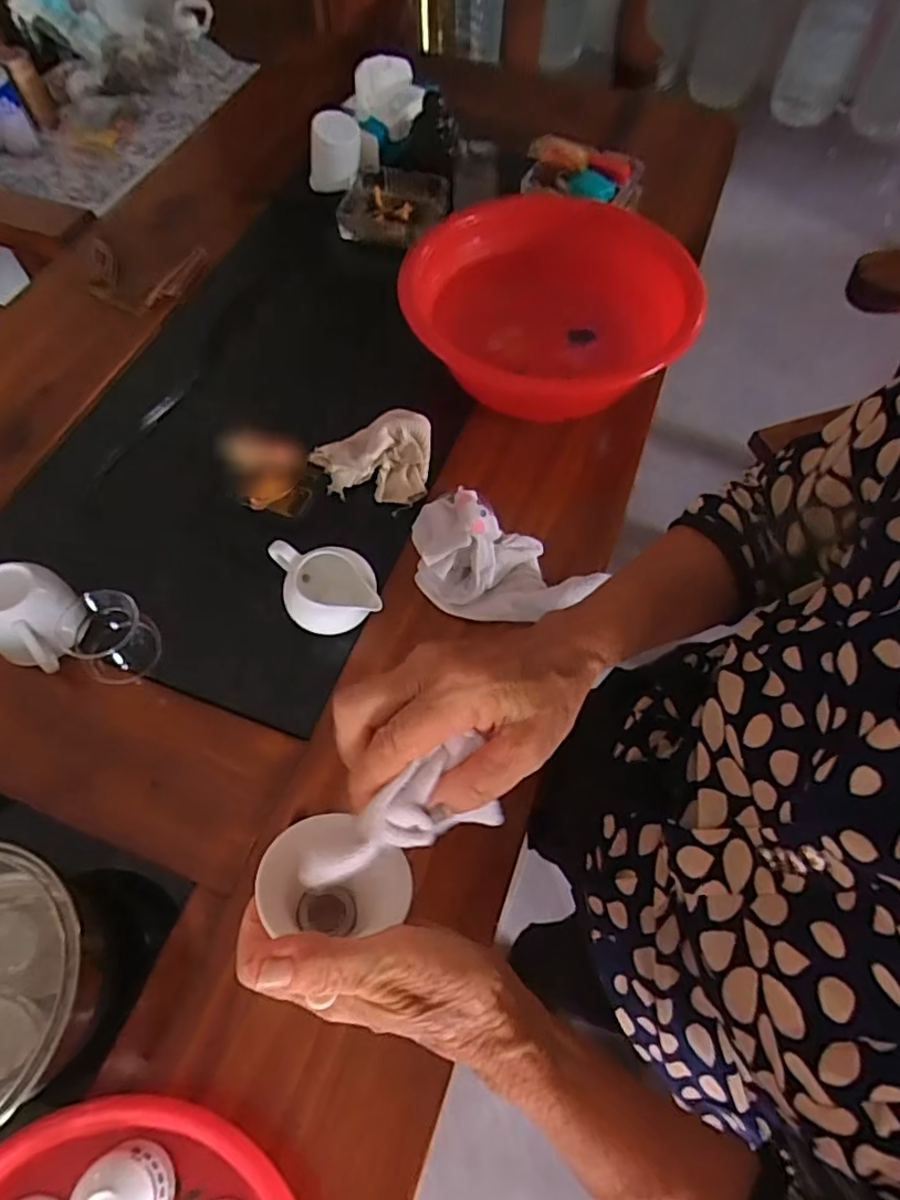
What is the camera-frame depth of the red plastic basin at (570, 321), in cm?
70.1
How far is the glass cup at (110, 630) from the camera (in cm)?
53.7
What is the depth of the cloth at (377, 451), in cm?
64.6
